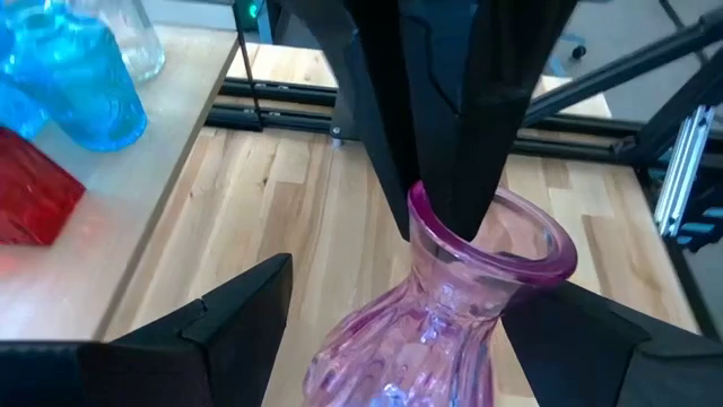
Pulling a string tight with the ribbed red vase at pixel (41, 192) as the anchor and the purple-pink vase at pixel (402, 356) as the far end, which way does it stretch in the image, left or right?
Right.

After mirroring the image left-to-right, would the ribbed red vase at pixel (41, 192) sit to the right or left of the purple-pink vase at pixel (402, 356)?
Right.

